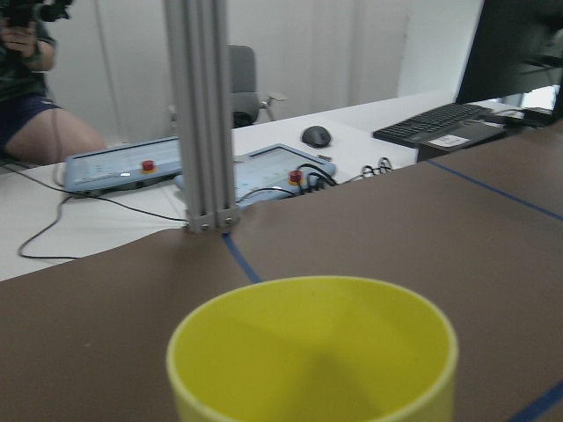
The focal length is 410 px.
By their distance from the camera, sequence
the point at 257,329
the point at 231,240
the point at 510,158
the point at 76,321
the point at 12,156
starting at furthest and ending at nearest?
1. the point at 12,156
2. the point at 510,158
3. the point at 231,240
4. the point at 76,321
5. the point at 257,329

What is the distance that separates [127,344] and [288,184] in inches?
19.67

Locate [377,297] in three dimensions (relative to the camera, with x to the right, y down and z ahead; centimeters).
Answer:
(3.3, 2.9, 14.0)

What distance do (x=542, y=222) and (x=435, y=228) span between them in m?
0.140

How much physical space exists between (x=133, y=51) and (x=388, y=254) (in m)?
2.060

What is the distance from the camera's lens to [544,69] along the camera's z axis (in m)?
0.987

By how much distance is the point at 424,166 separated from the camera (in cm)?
70.1

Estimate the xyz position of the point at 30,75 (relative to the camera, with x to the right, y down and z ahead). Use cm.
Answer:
(-76.4, -41.9, 123.6)

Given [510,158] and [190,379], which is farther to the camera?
[510,158]

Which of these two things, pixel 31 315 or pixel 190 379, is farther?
pixel 31 315

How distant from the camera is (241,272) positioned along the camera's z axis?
0.461 metres

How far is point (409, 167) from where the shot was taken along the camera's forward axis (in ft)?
2.295

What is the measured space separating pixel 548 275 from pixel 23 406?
1.678 feet

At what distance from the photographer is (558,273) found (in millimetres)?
438

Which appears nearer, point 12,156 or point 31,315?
point 31,315

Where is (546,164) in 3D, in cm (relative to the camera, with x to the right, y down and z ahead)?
(44.8, -8.1, 68.8)

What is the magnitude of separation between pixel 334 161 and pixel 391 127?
25.8cm

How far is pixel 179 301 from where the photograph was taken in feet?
1.384

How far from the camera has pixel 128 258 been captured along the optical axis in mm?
494

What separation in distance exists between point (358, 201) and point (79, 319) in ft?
1.275

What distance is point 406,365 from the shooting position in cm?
12.7

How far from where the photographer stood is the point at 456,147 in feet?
2.844

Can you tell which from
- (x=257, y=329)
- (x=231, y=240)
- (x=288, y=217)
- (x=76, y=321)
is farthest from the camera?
(x=288, y=217)
